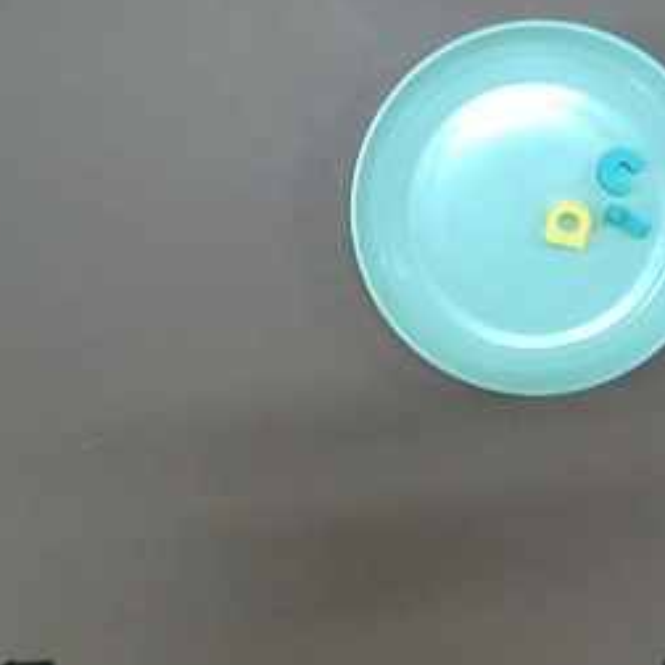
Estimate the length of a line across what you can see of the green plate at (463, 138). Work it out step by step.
Real span ≈ 19.8 cm
Opposite edges: (538, 22), (538, 397)
Span in pixels = 397 - 22 = 375 px
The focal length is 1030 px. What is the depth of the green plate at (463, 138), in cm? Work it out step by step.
Depth = focal length × real span / span in pixels = 1030 × 19.8 / 375 = 54.4 cm
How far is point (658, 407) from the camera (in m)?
0.58
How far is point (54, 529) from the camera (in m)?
0.58
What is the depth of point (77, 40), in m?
0.55
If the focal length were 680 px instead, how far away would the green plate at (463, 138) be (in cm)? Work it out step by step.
Depth = focal length × real span / span in pixels = 680 × 19.8 / 375 = 35.9 cm
